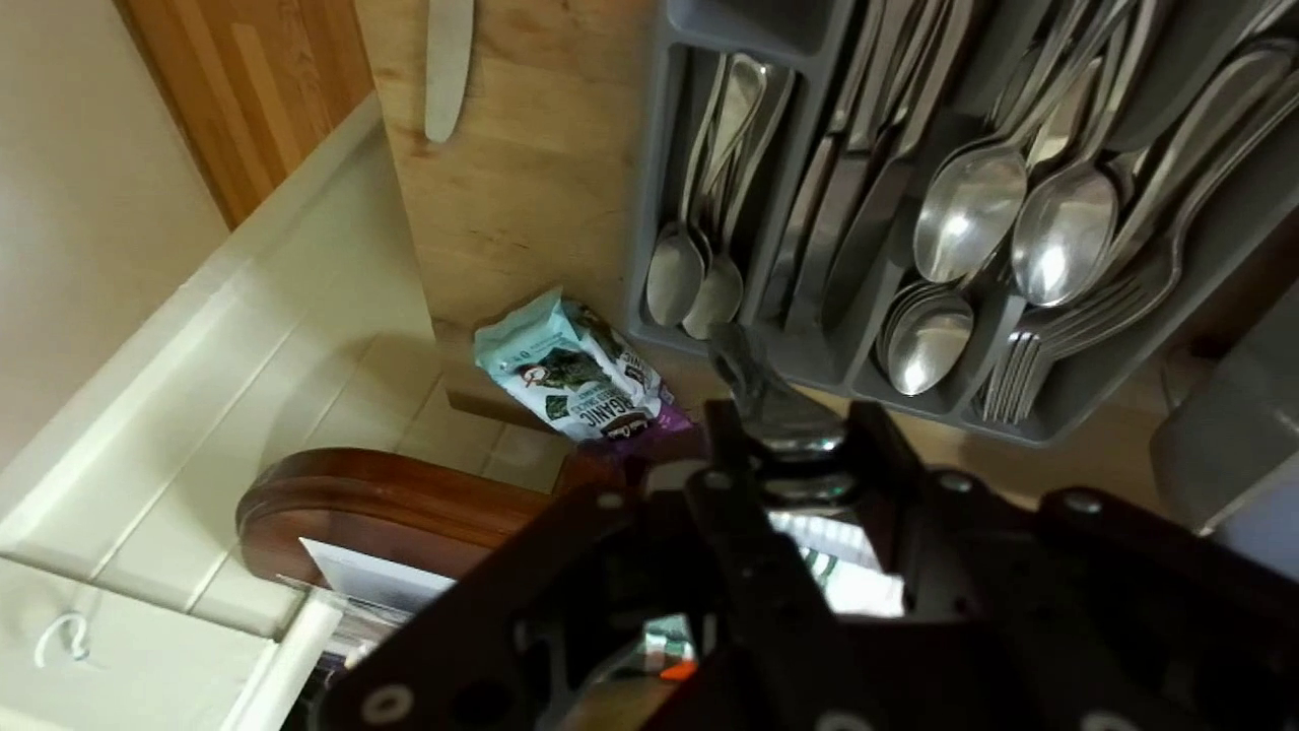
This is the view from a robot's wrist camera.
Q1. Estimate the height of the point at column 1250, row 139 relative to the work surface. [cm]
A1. 1.5 cm

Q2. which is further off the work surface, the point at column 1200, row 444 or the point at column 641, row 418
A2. the point at column 1200, row 444

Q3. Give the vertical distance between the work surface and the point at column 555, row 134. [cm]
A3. 0.0 cm

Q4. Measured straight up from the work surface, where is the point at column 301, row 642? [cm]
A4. 19.2 cm

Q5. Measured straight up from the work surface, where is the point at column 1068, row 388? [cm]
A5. 1.6 cm

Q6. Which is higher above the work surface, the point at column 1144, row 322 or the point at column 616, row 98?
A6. the point at column 1144, row 322

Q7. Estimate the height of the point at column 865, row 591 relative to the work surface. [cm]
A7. 12.5 cm

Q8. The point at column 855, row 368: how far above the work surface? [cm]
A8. 3.4 cm

